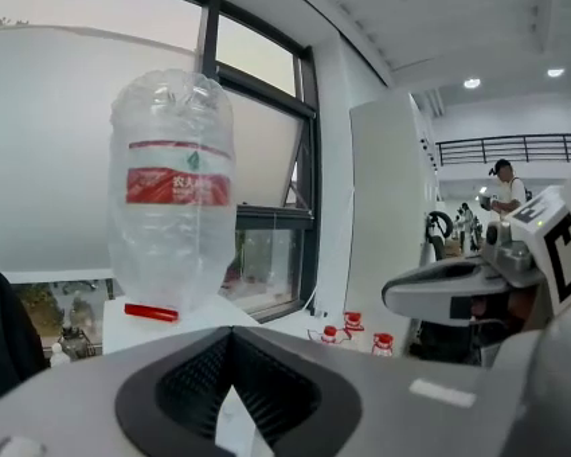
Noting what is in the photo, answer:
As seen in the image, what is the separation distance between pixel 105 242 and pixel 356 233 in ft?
4.559

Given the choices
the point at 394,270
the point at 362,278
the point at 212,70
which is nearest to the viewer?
the point at 212,70

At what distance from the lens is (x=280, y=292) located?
1.555 metres

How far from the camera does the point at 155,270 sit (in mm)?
261

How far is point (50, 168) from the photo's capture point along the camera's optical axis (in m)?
0.444

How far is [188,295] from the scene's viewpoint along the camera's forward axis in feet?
0.980

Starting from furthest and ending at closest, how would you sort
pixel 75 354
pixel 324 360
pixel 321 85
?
pixel 321 85 → pixel 75 354 → pixel 324 360

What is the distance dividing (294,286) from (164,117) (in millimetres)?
1530

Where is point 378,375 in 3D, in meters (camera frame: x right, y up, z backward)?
(0.032, -0.046, -0.057)

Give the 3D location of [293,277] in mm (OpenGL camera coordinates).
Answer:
(71, -390, -1619)

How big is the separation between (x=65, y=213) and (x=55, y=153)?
255mm

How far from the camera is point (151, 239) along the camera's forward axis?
255mm

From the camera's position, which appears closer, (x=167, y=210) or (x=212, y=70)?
(x=167, y=210)

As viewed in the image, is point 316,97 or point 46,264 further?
point 316,97

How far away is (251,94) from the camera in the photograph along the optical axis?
1.126 meters

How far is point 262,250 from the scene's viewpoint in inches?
54.22

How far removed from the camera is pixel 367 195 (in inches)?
50.14

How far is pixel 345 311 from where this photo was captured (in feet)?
4.415

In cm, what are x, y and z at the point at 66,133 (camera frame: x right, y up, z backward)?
(-85.8, 40.6, -47.4)

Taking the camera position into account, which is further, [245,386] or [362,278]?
[362,278]

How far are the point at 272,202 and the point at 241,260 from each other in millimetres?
457

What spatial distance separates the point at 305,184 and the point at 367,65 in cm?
150.1

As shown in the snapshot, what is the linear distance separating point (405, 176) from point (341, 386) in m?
1.302
